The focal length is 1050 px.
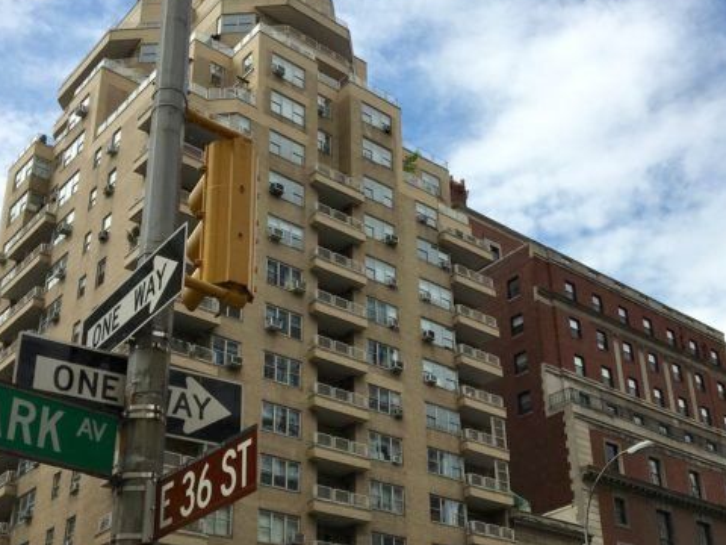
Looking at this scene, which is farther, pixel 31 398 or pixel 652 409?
pixel 652 409

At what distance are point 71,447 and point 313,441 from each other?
46635 mm

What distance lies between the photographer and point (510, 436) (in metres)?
71.4

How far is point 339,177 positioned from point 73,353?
56158mm

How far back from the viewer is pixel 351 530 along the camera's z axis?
53.0 m

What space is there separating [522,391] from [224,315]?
88.4ft

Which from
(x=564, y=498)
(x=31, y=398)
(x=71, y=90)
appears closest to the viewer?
(x=31, y=398)

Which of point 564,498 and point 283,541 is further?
point 564,498

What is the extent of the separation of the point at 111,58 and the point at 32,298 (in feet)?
67.5

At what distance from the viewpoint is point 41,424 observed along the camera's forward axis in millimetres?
6601

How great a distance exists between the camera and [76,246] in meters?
61.9

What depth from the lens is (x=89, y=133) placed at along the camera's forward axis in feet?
218

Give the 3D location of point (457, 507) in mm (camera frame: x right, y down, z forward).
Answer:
(5243, 13093, 57528)

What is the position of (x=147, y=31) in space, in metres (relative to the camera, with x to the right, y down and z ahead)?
(-14.67, -16.48, 74.53)

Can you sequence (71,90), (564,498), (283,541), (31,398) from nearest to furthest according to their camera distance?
1. (31,398)
2. (283,541)
3. (564,498)
4. (71,90)

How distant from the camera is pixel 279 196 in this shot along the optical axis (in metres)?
59.3

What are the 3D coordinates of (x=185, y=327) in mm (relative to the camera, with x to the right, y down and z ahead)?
(-8583, 2709, 51705)

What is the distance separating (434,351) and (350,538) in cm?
1367

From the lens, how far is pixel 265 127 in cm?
6060

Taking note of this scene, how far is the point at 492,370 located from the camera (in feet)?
212

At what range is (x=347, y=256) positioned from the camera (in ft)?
204

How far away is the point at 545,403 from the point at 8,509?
33817 mm
